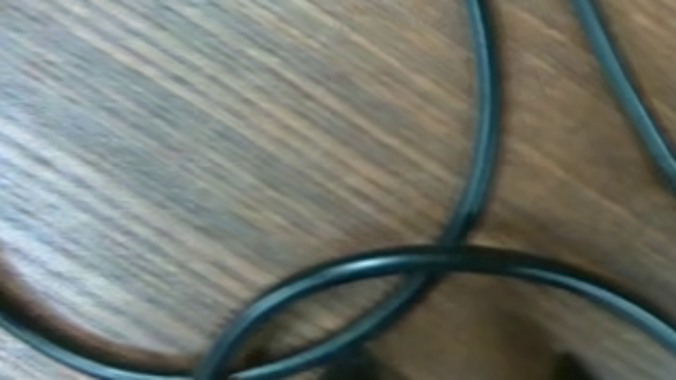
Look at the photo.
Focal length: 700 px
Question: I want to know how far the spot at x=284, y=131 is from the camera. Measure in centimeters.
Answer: It's roughly 9.9 cm from the lens.

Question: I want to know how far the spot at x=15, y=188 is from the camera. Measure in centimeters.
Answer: It's roughly 10.7 cm from the lens.

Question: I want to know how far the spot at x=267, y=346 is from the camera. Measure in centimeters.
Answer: It's roughly 10.4 cm from the lens.

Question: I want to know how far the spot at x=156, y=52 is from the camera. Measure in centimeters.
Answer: It's roughly 10.0 cm from the lens.

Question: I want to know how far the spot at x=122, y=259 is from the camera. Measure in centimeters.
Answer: It's roughly 10.6 cm from the lens.

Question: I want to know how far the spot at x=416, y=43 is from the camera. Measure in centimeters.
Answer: It's roughly 9.4 cm from the lens.

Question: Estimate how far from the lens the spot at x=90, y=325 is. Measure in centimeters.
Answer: That's 10.8 cm.

